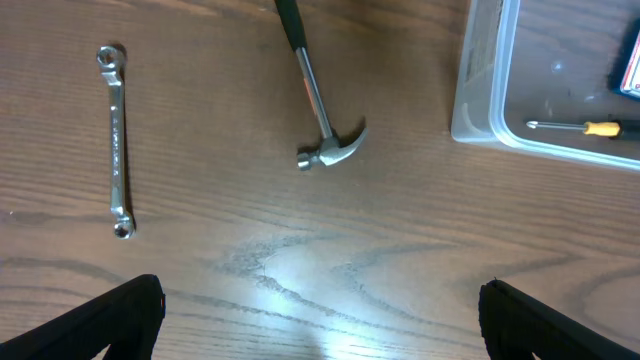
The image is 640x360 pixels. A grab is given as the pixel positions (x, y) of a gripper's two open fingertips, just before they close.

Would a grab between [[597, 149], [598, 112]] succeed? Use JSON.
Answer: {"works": true}

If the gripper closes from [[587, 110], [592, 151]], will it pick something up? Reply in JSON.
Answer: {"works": true}

